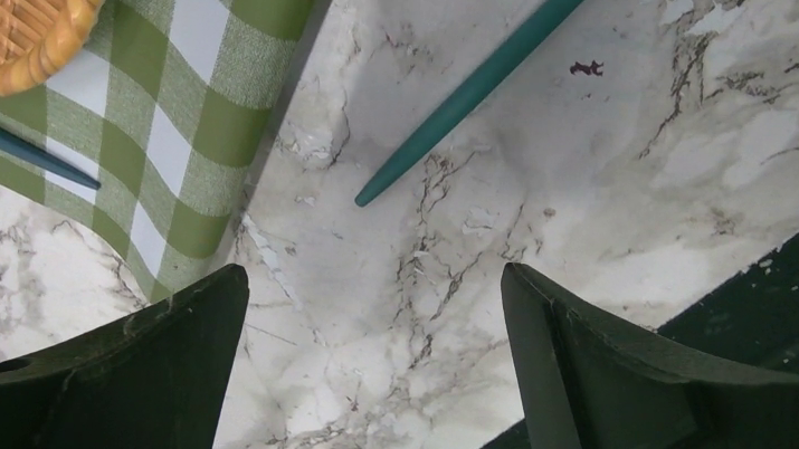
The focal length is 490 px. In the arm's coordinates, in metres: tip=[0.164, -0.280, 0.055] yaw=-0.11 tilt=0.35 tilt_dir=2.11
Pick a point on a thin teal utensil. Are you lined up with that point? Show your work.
Thin teal utensil: at (417, 151)
Spot straight below the gripper: (405, 200)
Offset right in the picture ≈ 0.005 m
Offset up in the picture ≈ 0.024 m
Picture right, in the arm's axes = (cos(yaw), sin(yaw)) = (cos(-0.11), sin(-0.11)) = (0.994, -0.110)
Picture up, in the arm's axes = (-sin(yaw), cos(yaw)) = (0.110, 0.994)
Move = offset right · picture right + offset up · picture up = 0.005 · (0.994, -0.110) + 0.024 · (0.110, 0.994) = (0.008, 0.023) m
Target = tip + move = (0.164, -0.280) + (0.008, 0.023) = (0.172, -0.257) m
Length of the move = √(0.008² + 0.023²) = 0.024 m
Lined up (within 0.02 m)? 0.024 ≥ 0.02, so no
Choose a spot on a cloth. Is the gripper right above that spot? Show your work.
Cloth: at (150, 113)
Spot straight below the gripper: (405, 200)
Offset right in the picture ≈ -0.092 m
Offset up in the picture ≈ 0.032 m
Picture right, in the arm's axes = (cos(yaw), sin(yaw)) = (cos(-0.11), sin(-0.11)) = (0.994, -0.110)
Picture up, in the arm's axes = (-sin(yaw), cos(yaw)) = (0.110, 0.994)
Move = offset right · picture right + offset up · picture up = -0.092 · (0.994, -0.110) + 0.032 · (0.110, 0.994) = (-0.088, 0.042) m
Target = tip + move = (0.164, -0.280) + (-0.088, 0.042) = (0.076, -0.238) m
Length of the move = √((-0.088)² + 0.042²) = 0.098 m
Lined up (within 0.02 m)? 0.098 ≥ 0.02, so no
